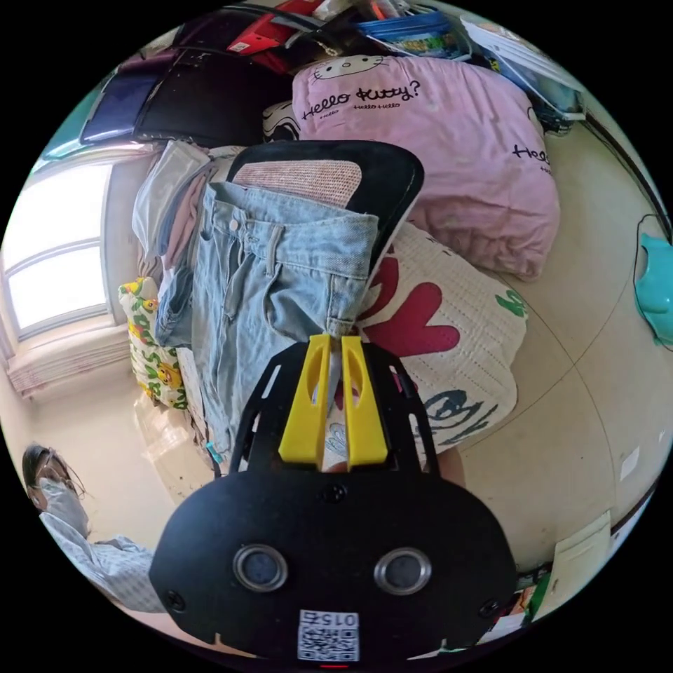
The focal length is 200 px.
the spot at column 473, row 357 depth value:
132 mm.
range to the spot at column 256, row 310:
245 mm.
the spot at column 289, row 492 compared to the spot at column 198, row 262, nearer:
The spot at column 289, row 492.
depth reading for the spot at column 285, row 172:
209 mm.
camera-to-spot at column 177, row 429 distance:
1459 mm.
lens-to-spot at column 460, row 366 distance:
135 mm.
